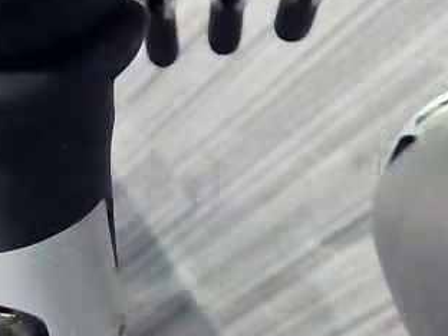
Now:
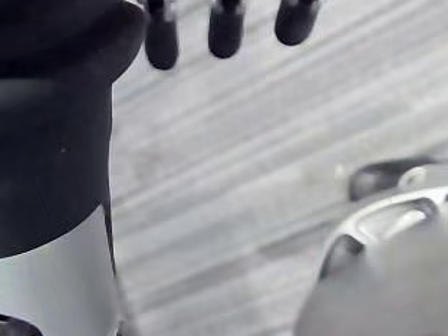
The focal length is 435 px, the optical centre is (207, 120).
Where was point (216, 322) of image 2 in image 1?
[297, 323]
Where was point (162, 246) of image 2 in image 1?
[229, 257]
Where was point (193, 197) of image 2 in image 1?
[247, 204]
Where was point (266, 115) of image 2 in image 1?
[300, 109]
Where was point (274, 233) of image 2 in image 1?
[335, 222]
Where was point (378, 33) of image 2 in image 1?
[392, 3]
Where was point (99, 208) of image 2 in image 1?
on the gripper
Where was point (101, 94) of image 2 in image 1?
on the gripper
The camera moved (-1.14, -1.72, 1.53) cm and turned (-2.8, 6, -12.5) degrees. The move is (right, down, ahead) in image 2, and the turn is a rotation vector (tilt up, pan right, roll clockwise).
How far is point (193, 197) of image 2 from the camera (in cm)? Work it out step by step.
Match in image 1: (247, 204)
Lens distortion: small
Without the rotation = (247, 204) rotated by (2.8, -6, 12.5) degrees = (185, 184)
Parallax in y = 184 - 197 = -13 px
Pixels from centre = 184 - 120 = 64 px
Depth = (focal length * move down - pixels from centre * move ahead) / parallax = (435 * (-1.72) - 64 * 1.53) / (-13) = (-748.2 - 97.92) / (-13) = -846.12 / (-13) = 65.1 cm
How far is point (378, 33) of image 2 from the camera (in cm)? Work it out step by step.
Match in image 1: (392, 3)
Lens distortion: small
Without the rotation = (392, 3) rotated by (2.8, -6, 12.5) degrees = (365, 22)
Parallax in x = 365 - 378 = -13 px
Pixels from centre = 365 - 207 = 158 px
Depth = (focal length * move right - pixels from centre * move ahead) / parallax = (435 * (-1.14) - 158 * 1.53) / (-13) = (-495.9 - 241.74) / (-13) = -737.64 / (-13) = 56.7 cm
